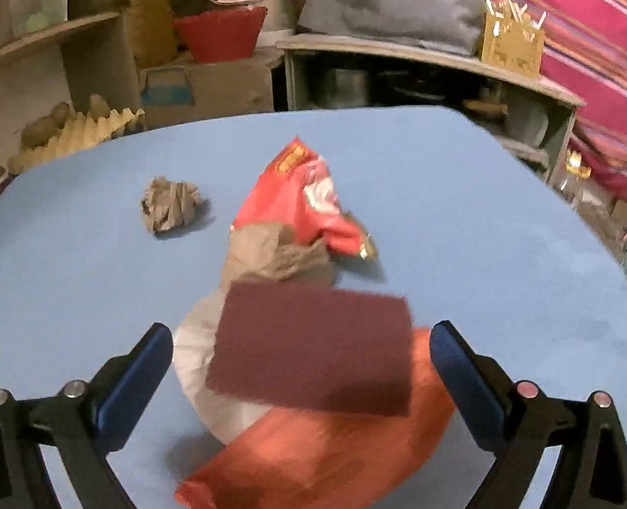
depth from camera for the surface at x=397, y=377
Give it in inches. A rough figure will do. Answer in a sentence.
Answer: From where the picture was taken, the surface at x=397, y=377 is about 5 inches away.
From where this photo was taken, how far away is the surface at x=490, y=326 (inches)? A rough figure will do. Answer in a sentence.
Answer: The estimated depth of the surface at x=490, y=326 from the camera is 7 inches.
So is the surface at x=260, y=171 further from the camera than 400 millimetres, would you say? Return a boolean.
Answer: false
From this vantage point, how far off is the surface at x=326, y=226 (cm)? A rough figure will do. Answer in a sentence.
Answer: The distance from the camera to the surface at x=326, y=226 is 18 centimetres.
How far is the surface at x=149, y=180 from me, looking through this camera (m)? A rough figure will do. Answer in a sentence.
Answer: Relative to the camera, the surface at x=149, y=180 sits at a depth of 0.28 metres.
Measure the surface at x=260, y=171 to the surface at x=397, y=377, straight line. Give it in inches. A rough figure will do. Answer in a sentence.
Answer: The surface at x=260, y=171 and the surface at x=397, y=377 are 9 inches apart.
